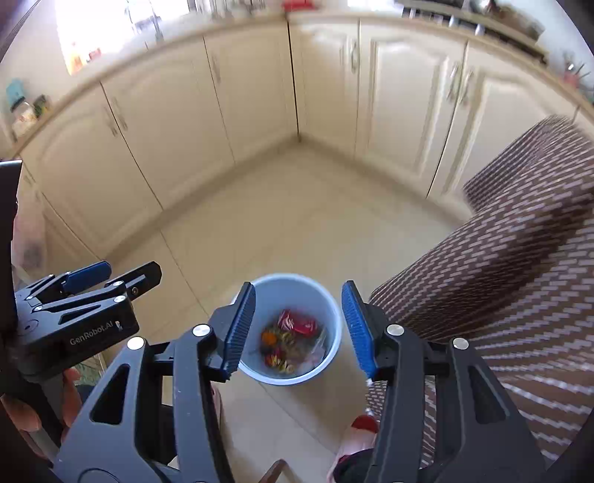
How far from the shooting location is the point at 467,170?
65.0cm

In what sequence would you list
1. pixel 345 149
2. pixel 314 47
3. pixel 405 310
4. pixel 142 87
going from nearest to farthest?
pixel 405 310 < pixel 142 87 < pixel 314 47 < pixel 345 149

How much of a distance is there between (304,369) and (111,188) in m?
0.984

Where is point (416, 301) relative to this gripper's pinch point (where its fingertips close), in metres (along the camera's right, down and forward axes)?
(0.149, 0.055, 0.126)

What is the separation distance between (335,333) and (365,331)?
40.4cm

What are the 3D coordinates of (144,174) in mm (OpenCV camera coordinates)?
(-657, -232, 798)

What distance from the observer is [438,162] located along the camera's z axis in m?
0.736

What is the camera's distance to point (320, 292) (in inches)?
19.12

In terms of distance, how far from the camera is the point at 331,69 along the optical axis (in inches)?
32.69

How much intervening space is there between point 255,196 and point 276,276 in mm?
653

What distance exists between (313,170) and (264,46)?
701 mm

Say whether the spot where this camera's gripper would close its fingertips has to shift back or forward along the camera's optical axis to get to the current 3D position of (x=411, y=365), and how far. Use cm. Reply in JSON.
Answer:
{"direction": "back", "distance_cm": 7.3}

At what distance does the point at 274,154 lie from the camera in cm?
128.0

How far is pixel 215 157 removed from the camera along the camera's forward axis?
1.019m

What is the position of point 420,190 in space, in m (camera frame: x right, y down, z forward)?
(0.527, -0.169, 0.888)

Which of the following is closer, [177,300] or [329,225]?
[177,300]

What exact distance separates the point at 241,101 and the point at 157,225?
72.0 cm

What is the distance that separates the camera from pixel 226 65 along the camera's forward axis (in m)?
0.760

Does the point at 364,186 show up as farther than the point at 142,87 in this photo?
Yes

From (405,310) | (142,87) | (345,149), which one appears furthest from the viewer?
(345,149)

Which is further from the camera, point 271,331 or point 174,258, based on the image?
point 174,258

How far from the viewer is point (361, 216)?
0.961 meters

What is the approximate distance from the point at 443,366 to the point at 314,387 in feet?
2.135

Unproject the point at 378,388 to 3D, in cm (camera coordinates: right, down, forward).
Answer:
(11.9, 23.7, 26.8)

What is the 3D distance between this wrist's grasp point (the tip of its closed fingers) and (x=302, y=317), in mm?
525

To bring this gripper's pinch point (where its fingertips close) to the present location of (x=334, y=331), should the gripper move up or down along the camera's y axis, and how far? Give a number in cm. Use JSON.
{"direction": "down", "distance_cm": 18.2}

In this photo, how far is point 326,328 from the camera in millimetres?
536
